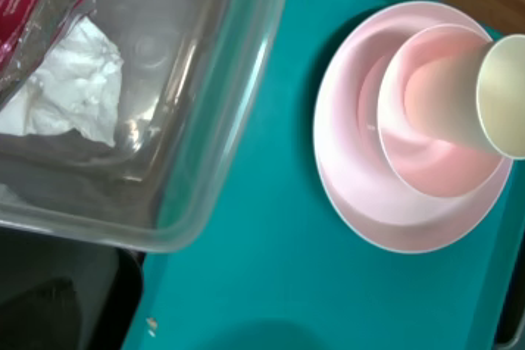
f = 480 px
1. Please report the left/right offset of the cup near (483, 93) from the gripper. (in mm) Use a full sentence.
The lateral offset of the cup near (483, 93) from the gripper fingertips is 104 mm to the right.
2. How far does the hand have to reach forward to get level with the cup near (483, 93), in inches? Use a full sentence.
Projected onto the approach axis, the distance from the fingertips to the cup near (483, 93) comes to 8 in.
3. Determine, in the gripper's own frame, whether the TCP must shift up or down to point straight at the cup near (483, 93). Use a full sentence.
To aim directly at the cup near (483, 93), the end effector must shift, in its own frame, down.
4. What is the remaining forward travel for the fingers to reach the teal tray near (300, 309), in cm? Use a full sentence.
Projected onto the approach axis, the distance from the fingertips to the teal tray near (300, 309) comes to 19 cm.
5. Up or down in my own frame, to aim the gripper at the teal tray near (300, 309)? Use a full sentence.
In gripper coordinates, pointing straight at the teal tray near (300, 309) requires the gripper to move down.
